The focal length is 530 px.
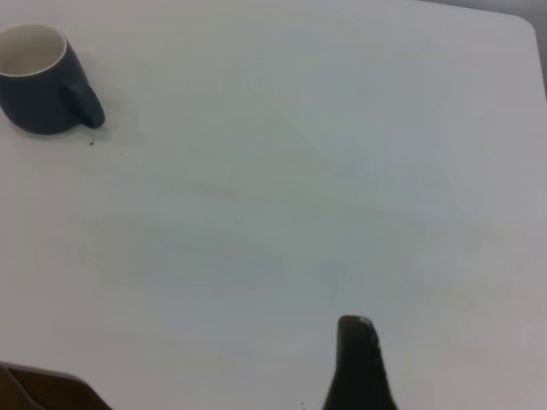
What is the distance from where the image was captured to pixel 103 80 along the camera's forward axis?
24.78 inches

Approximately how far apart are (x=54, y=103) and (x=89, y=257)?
0.540ft

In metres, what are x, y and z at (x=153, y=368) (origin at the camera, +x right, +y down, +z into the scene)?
(-0.103, 0.142, 0.457)

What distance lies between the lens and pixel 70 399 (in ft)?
1.444

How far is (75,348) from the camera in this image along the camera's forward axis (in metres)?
0.462

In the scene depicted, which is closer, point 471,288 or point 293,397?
point 293,397

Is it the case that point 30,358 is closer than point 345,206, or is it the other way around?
point 30,358

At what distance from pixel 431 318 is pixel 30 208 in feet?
1.331

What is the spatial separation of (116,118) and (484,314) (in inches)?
17.22

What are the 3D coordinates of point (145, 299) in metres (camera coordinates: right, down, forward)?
(-0.118, 0.087, 0.489)

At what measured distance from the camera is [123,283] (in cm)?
49.7

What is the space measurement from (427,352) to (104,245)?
31.9cm

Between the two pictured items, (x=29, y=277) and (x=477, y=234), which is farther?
(x=477, y=234)

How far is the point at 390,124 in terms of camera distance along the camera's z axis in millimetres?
618

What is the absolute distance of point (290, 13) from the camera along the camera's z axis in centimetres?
71.1

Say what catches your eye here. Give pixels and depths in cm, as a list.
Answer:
- grey cup (43, 78): 51.5 cm

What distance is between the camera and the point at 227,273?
0.508m

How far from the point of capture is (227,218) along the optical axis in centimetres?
54.0
